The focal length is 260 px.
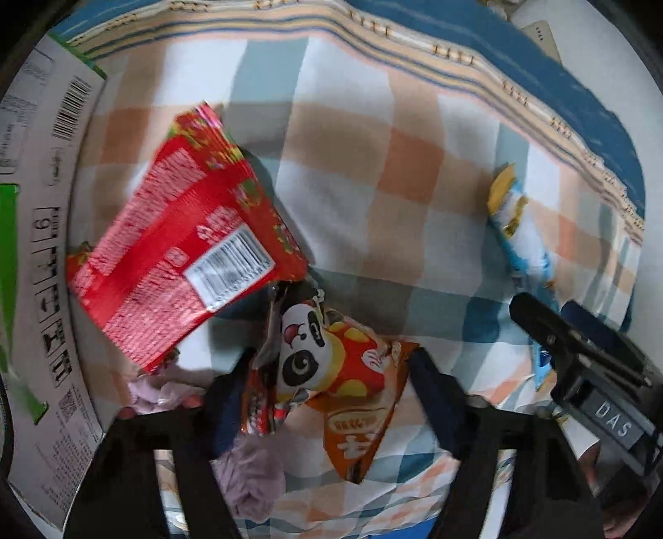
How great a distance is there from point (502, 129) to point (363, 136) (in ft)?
0.309

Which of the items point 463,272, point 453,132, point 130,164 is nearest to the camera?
point 130,164

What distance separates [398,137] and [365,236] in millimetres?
51

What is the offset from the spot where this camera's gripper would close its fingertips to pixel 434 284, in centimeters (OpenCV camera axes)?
(5.4, -3.3, -0.2)

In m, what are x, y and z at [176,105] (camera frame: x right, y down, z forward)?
(-0.071, -0.079, 0.078)

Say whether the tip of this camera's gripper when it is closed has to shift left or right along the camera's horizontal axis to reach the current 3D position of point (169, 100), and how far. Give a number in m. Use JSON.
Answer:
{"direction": "left", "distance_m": 0.076}

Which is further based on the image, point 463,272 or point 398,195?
point 463,272

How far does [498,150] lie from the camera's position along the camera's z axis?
0.366 ft

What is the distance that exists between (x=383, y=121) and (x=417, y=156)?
24 millimetres

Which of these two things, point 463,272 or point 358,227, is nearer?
point 358,227

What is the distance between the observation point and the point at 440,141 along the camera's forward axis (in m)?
0.105

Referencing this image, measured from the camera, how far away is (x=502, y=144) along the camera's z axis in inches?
4.37

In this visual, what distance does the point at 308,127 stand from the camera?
9.3 centimetres

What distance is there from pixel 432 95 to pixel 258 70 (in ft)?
0.281

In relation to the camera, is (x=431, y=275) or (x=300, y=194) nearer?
(x=300, y=194)

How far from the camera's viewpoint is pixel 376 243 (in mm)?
113

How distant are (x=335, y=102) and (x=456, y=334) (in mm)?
146

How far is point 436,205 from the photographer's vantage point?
0.115m

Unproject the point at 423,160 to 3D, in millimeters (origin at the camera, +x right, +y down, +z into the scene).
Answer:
(43, -58, 108)

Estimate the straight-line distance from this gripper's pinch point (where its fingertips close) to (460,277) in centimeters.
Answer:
8.1

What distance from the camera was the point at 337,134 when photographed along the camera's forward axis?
0.318 ft

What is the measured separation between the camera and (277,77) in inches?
3.26

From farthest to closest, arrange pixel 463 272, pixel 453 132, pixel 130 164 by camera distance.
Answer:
pixel 463 272, pixel 453 132, pixel 130 164

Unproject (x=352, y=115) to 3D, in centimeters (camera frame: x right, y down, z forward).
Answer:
(0.8, -7.2, 9.5)

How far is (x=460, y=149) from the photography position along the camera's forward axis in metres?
0.108

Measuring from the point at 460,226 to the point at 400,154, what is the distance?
0.164 feet
